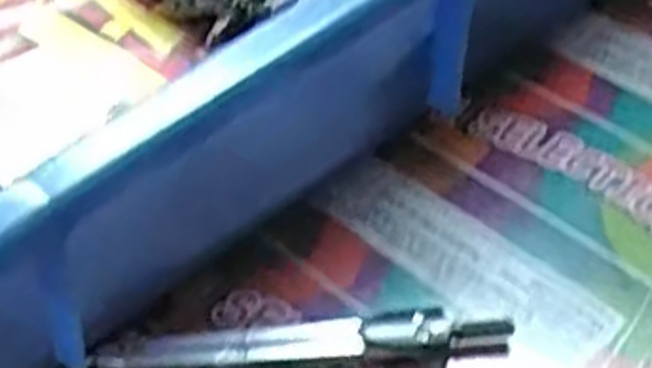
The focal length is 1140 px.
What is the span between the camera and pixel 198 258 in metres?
0.319

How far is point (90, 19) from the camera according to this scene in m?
0.414

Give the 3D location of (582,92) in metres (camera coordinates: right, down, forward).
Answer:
(0.086, -0.031, 0.393)

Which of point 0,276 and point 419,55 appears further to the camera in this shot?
point 419,55

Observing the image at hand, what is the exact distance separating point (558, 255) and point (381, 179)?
0.059 meters

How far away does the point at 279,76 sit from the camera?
29.0 cm

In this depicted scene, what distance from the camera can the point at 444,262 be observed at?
33.9cm

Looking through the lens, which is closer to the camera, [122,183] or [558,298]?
[122,183]

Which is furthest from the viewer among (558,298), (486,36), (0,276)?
(486,36)

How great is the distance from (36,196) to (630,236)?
0.186 m

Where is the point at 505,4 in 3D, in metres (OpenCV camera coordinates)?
(0.058, -0.058, 0.376)

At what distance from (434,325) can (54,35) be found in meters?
0.186

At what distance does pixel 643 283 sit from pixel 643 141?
6.1cm

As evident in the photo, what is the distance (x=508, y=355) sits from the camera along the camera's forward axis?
31.7 cm

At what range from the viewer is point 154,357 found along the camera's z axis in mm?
305

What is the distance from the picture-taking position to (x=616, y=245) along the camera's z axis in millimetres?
345

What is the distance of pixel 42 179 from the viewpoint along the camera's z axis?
24.7 cm

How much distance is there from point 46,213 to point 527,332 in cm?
14.4

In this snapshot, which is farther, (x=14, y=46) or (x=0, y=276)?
(x=14, y=46)

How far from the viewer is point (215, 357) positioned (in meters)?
0.307

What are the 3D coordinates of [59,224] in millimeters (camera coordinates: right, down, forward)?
(-59, 9, 249)

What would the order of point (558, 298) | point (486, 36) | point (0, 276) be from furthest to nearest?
point (486, 36) > point (558, 298) > point (0, 276)
